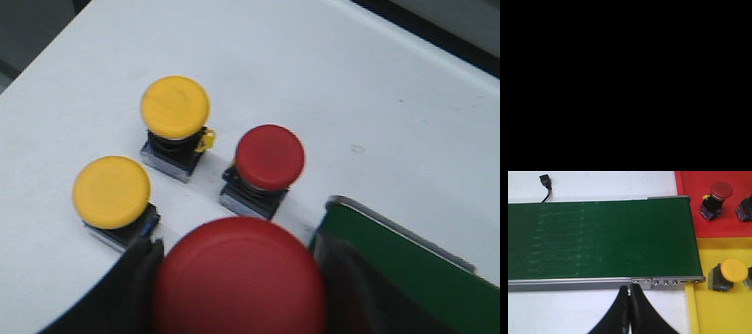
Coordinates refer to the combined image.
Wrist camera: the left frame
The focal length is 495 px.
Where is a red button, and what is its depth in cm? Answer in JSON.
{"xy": [238, 310], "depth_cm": 10.0}
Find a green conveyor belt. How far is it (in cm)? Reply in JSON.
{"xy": [438, 292], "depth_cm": 25.1}
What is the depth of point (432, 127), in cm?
37.1
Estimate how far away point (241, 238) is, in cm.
10.6
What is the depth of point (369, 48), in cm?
39.4
